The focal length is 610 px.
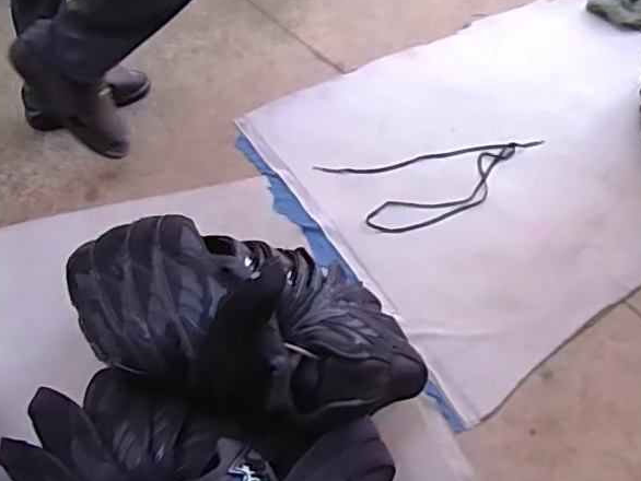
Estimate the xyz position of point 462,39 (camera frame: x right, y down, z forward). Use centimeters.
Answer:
(37.4, -53.8, 167.5)

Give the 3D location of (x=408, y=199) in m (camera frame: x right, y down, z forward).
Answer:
(0.173, -0.082, 1.245)

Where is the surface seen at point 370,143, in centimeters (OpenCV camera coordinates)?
(10.5, -21.1, 134.3)

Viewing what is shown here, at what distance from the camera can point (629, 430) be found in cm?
103.4

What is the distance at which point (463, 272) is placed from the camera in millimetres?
1147

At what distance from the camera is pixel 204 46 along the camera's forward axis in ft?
4.832

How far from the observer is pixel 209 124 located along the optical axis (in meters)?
1.295

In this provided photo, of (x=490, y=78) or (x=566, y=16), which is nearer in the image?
(x=490, y=78)

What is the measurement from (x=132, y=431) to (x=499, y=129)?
1.055 metres

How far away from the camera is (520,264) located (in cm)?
118.1

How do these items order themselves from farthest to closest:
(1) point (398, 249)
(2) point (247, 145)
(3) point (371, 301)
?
(2) point (247, 145) > (1) point (398, 249) > (3) point (371, 301)

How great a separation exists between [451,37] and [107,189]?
3.357 feet

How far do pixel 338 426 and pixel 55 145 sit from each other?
0.840 meters

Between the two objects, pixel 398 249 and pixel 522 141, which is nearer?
pixel 398 249

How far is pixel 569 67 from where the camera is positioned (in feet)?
5.370

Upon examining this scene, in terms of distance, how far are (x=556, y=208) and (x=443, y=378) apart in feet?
1.599

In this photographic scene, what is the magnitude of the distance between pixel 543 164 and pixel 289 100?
576 millimetres

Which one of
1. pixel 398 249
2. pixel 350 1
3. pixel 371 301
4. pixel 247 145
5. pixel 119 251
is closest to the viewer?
pixel 119 251

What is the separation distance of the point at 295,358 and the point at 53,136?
81.5cm

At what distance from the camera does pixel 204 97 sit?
1352mm

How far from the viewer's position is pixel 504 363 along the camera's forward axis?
3.469ft

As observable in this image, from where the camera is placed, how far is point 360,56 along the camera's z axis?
156.8 centimetres

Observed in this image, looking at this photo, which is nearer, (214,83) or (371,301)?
(371,301)
